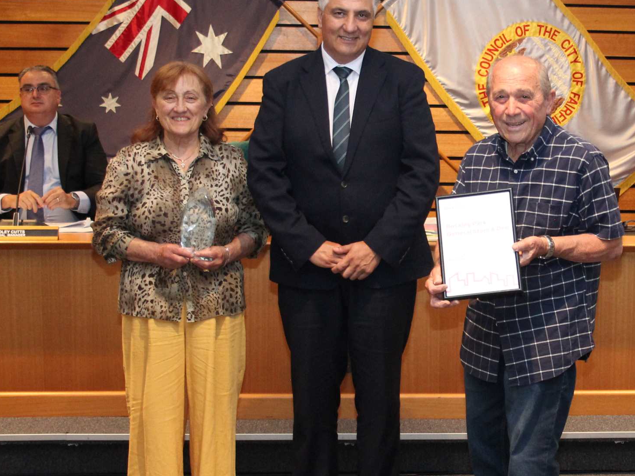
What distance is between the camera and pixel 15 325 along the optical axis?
445 centimetres

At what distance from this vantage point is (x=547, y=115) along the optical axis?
2.87m

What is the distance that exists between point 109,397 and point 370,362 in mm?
1483

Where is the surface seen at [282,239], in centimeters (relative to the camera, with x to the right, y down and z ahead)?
(-10, 1, 328)

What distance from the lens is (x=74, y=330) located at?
444 cm

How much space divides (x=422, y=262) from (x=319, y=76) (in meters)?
0.64

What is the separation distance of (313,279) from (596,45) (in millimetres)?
4076

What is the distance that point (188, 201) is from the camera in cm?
339

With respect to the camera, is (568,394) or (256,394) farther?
(256,394)

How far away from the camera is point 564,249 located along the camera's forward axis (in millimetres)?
2747

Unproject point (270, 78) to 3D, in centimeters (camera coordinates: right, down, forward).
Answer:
(-14, -48, 339)

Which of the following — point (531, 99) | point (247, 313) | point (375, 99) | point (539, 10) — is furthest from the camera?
point (539, 10)

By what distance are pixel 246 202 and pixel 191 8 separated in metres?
3.54

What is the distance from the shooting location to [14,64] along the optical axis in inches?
274

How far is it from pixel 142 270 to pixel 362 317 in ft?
2.24

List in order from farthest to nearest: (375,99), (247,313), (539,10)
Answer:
(539,10) → (247,313) → (375,99)

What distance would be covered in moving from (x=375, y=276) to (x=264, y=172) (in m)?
0.45

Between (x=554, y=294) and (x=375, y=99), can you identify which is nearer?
(x=554, y=294)

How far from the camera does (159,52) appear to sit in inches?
267

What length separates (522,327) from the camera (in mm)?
2813

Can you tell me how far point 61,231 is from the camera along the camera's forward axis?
4.51 metres

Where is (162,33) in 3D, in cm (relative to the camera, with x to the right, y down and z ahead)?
(-92, -122, 679)

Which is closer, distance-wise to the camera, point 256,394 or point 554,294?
point 554,294
